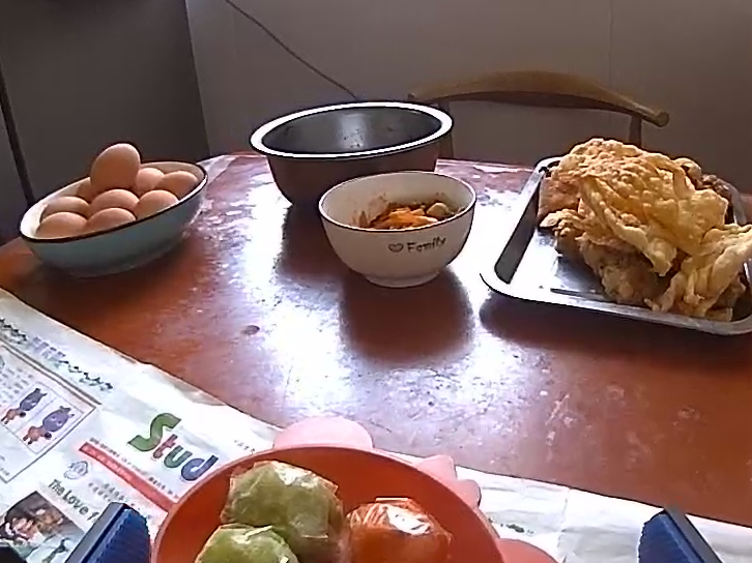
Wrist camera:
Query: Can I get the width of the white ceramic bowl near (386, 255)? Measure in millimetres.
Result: 100 millimetres, roughly.
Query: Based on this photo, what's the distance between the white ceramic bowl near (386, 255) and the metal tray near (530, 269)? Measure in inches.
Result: Roughly 4.7 inches in a straight line.
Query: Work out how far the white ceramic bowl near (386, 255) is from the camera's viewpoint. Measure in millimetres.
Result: Roughly 428 millimetres from the viewpoint.
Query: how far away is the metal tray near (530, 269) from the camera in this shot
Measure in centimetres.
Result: The depth is 47.6 centimetres.
